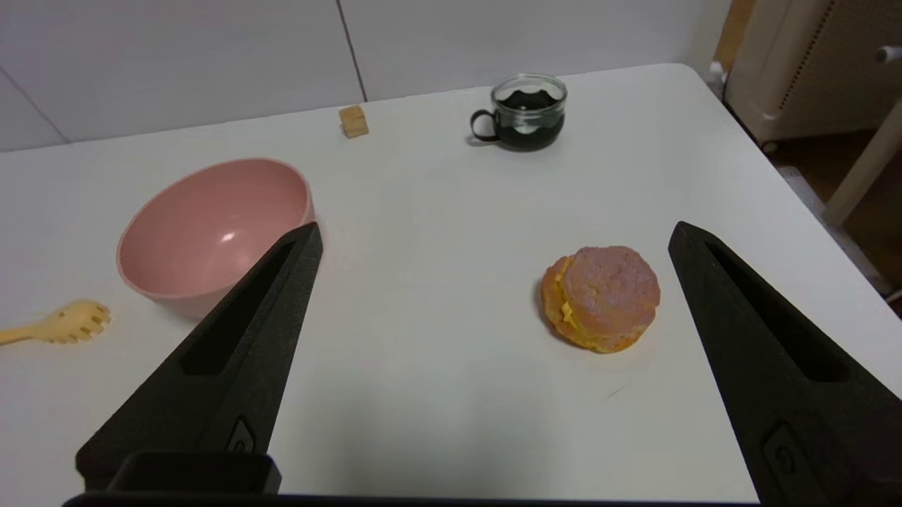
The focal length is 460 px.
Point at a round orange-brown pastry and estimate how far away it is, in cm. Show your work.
Location: (601, 297)
Opposite edges: (541, 303), (659, 297)
Span in the image = √((659 − 541)² + (303 − 297)²) = 118 px
Physical span ≈ 7.8 cm
Distance from the camera = focal length × physical span ÷ span in the image = 460 × 7.8 ÷ 118 = 30.4 cm
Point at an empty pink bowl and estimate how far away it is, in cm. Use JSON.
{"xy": [211, 228], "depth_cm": 41.5}
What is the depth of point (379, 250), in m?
0.411
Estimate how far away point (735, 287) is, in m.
0.092
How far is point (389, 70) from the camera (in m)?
0.562
